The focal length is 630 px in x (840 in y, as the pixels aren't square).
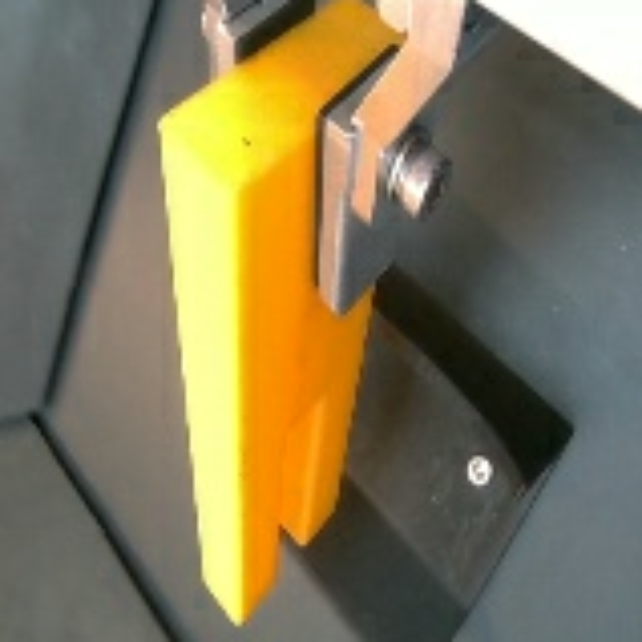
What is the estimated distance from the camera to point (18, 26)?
14.09 inches

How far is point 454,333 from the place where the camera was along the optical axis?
0.27m

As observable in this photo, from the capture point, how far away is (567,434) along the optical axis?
0.25 meters

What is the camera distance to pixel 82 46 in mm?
366

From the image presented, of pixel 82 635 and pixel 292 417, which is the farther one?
pixel 82 635

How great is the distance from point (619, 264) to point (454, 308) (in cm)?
6.7

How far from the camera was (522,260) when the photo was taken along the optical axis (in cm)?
26.9

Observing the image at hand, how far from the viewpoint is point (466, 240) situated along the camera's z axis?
282 millimetres

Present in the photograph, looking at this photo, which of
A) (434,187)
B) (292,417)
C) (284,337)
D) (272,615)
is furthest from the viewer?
(272,615)

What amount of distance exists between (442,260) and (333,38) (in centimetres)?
16.5

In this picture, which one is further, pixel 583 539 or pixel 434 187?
pixel 583 539

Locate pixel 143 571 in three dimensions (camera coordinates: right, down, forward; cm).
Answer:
(-11.7, 12.4, 40.3)

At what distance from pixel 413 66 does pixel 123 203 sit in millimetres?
320

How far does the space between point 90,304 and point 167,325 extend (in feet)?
0.24

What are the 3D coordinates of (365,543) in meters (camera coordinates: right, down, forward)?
(0.021, 0.078, 0.295)

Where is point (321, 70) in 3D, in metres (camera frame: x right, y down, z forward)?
(0.000, -0.038, 0.128)

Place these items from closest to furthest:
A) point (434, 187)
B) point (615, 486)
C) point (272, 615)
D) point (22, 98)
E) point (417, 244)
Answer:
point (434, 187) → point (615, 486) → point (417, 244) → point (272, 615) → point (22, 98)

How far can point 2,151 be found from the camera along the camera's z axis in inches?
14.96

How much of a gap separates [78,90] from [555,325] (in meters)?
0.29

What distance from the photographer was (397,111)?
11.1 centimetres

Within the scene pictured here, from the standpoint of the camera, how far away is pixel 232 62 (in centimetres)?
12.9

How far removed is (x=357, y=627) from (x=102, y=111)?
0.880ft

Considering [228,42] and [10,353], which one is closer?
[228,42]
